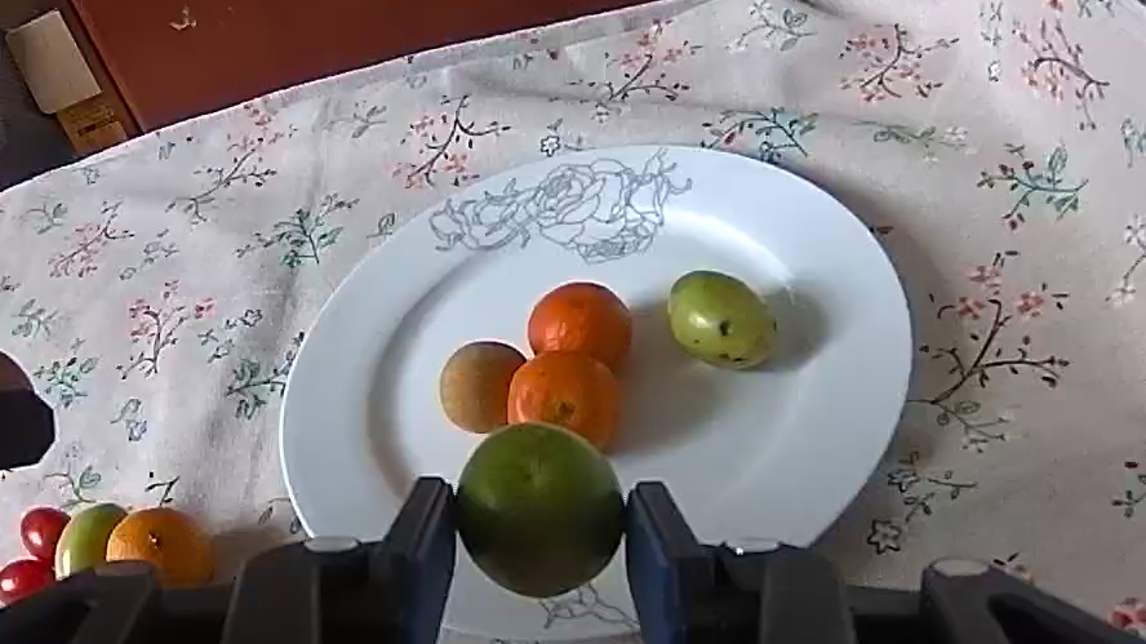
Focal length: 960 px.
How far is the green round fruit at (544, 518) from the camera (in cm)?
14.6
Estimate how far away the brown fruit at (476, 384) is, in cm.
28.9
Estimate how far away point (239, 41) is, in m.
0.47
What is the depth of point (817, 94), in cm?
39.1
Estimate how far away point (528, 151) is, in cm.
41.0
